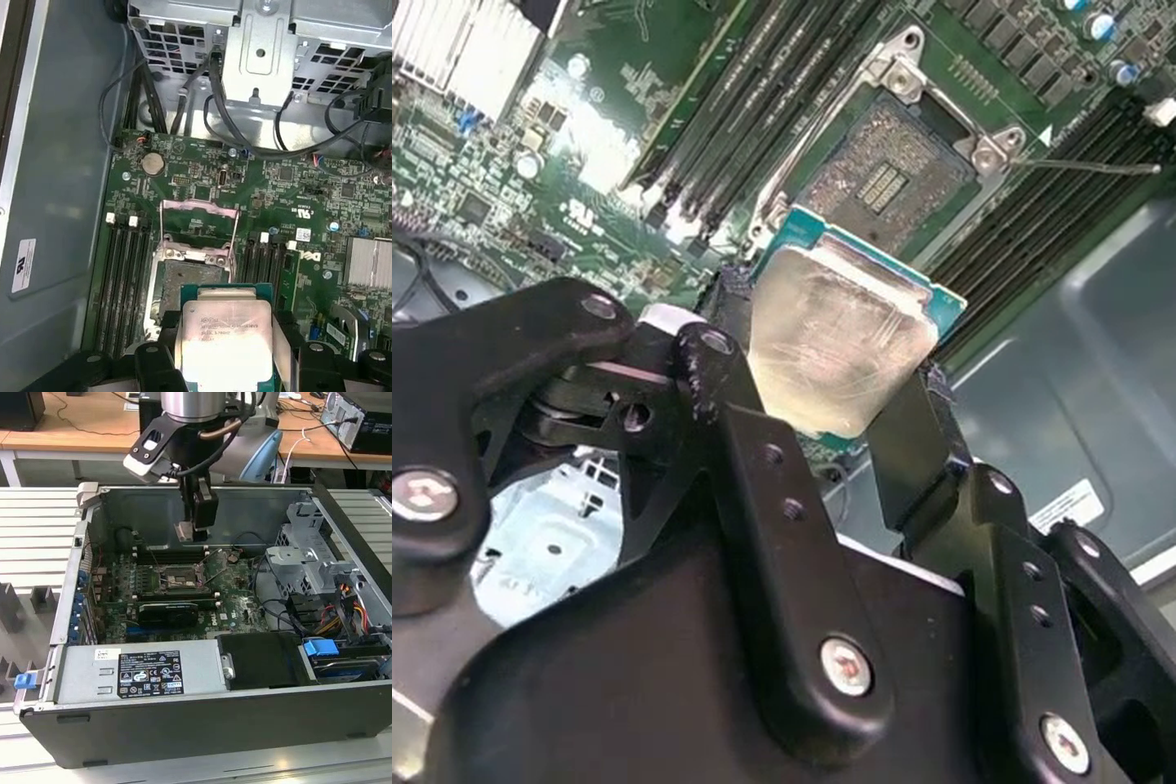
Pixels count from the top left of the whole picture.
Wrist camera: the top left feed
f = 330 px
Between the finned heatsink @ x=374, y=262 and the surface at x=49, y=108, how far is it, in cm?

~27.7cm

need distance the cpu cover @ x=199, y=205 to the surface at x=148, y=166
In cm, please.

5.8cm

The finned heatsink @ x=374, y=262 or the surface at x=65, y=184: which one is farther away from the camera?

The finned heatsink @ x=374, y=262 is further away.

